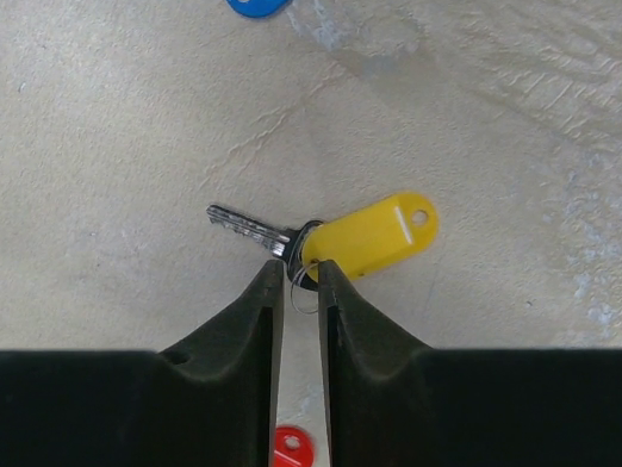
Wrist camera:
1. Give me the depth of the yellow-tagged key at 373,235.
16.3 cm.
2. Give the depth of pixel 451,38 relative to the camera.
15.1 cm.
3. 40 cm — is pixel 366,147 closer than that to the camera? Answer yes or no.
Yes.
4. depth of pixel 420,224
16.4 cm.
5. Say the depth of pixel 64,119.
15.9 cm.
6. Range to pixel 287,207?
16.5 cm.
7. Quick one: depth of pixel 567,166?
16.0 cm.
